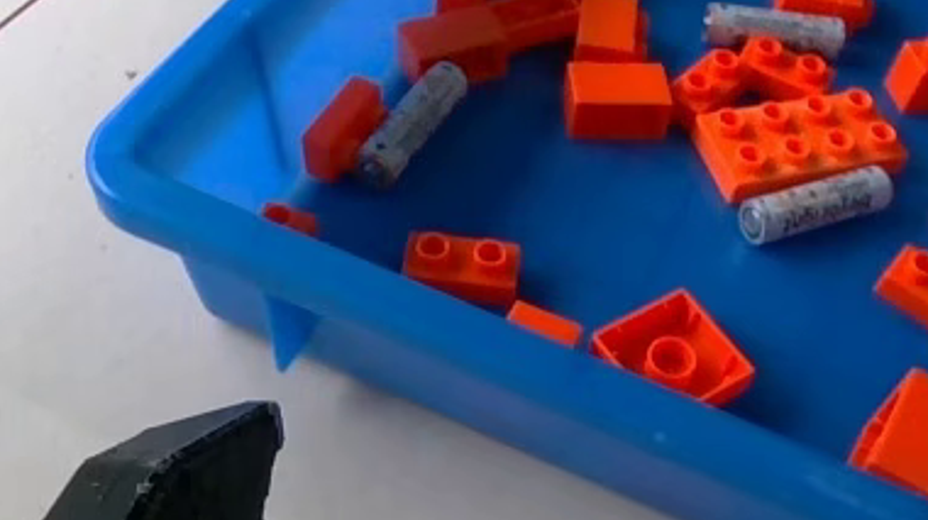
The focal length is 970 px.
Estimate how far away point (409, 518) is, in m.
0.22
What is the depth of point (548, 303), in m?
0.26
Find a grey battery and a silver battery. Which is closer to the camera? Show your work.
Grey battery: at (826, 201), depth: about 26.7 cm
Silver battery: at (728, 23), depth: about 30.6 cm
Compare the depths: 26.7 < 30.6
Closer: grey battery
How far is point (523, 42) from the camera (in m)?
0.30
